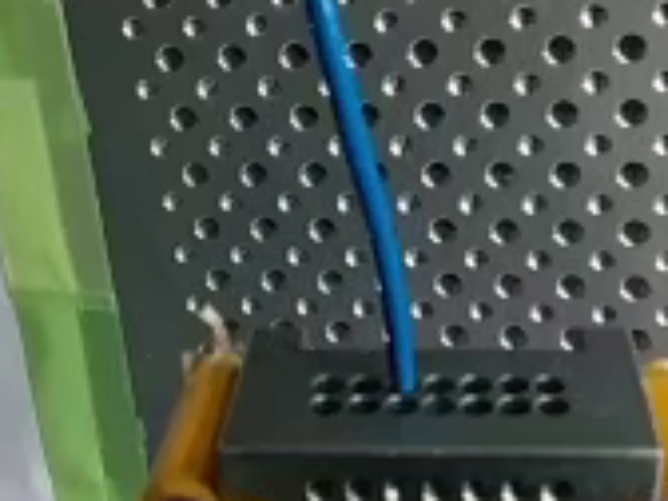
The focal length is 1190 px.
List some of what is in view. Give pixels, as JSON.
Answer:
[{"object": "dark connector", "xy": [439, 455]}, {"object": "blue cable", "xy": [343, 57]}]

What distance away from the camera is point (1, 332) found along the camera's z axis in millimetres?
452

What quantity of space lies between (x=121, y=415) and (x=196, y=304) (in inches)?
2.54

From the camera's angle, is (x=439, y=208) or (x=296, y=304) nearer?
(x=439, y=208)

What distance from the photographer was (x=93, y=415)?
45.9cm

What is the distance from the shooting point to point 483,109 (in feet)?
1.16

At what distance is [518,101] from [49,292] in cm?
18.6

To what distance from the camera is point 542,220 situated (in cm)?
36.8

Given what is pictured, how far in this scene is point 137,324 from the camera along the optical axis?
0.43 meters

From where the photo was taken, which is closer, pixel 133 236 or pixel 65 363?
pixel 133 236

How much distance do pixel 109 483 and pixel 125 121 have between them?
159 millimetres

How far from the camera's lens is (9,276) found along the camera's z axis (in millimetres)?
435

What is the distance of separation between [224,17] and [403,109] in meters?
0.06

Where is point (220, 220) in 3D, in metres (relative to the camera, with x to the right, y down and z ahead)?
(-0.037, -0.010, 0.398)

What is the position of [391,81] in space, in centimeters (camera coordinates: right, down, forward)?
(1.7, -5.1, 36.1)

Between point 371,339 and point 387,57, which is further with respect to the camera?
point 371,339

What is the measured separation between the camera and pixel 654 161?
13.71 inches

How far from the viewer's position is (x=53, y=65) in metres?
0.39
